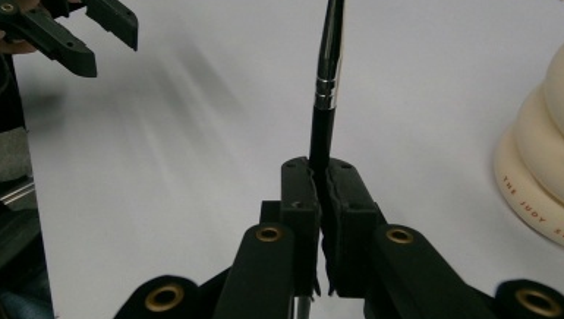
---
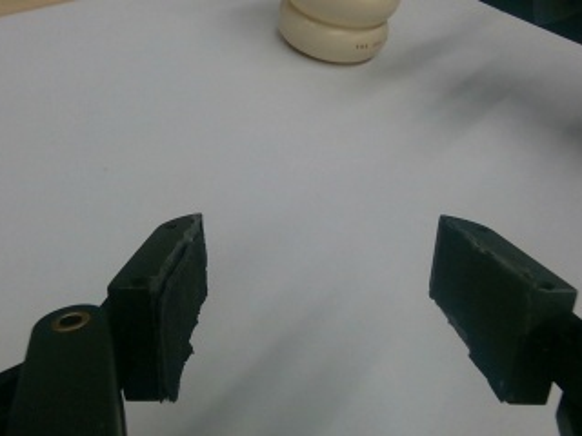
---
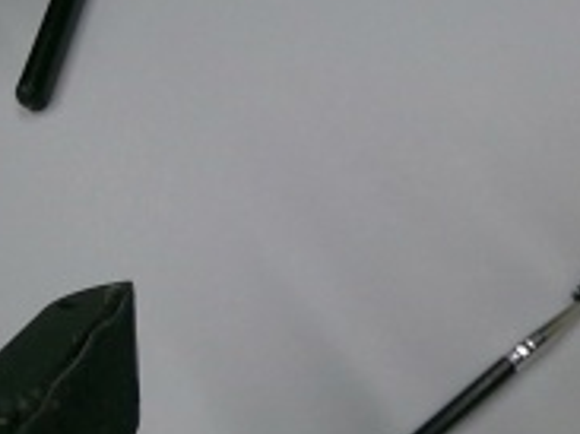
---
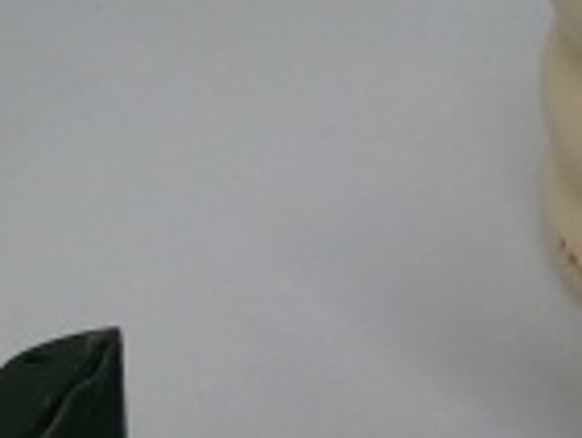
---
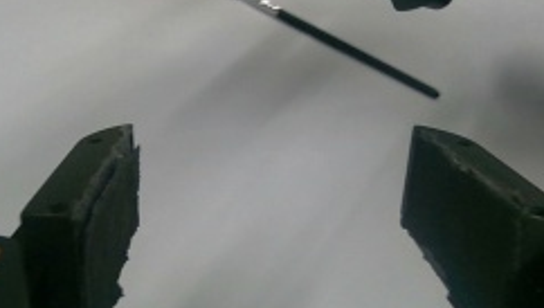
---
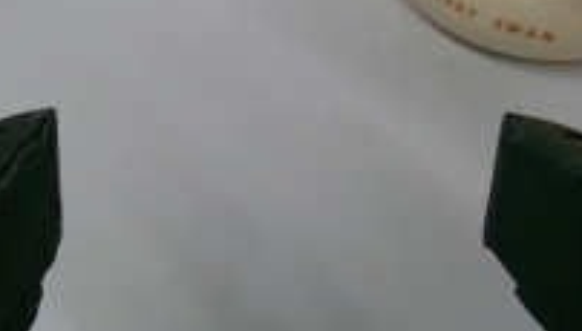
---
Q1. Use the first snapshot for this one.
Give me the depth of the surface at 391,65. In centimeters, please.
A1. 28.6

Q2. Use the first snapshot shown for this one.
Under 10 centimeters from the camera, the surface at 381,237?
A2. yes

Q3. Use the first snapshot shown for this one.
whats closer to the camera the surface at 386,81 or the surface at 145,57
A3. surface at 386,81

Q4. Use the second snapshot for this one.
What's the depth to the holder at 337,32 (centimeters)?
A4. 32.1

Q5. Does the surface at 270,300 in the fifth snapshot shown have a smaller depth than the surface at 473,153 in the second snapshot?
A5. yes

